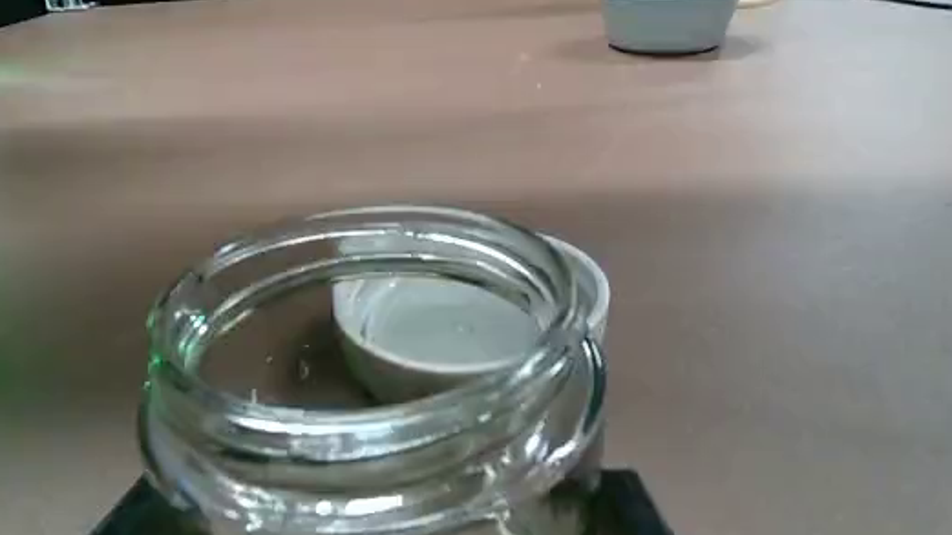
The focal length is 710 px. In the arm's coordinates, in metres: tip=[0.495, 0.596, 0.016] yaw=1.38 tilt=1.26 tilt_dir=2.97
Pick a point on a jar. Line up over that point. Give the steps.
Jar: at (415, 534)
Spot straight below the gripper: (402, 529)
Gap right in the picture ≈ 0.007 m
Gap up in the picture ≈ -0.035 m
Picture right, in the arm's axes = (cos(yaw), sin(yaw)) = (cos(1.38), sin(1.38)) = (0.190, 0.982)
Picture up, in the arm's axes = (-sin(yaw), cos(yaw)) = (-0.982, 0.190)
Move = gap right * picture right + gap up * picture up = 0.007 * (0.190, 0.982) + (-0.035) * (-0.982, 0.190) = (0.036, 0.000) m
Goal = tip + move = (0.495, 0.596) + (0.036, 0.000) = (0.531, 0.596) m
Length of the move = sqrt(0.036^2 + 0.000^2) = 0.036 m
Lined up to begin with (within 0.02 m)? 0.036 >= 0.02, so no
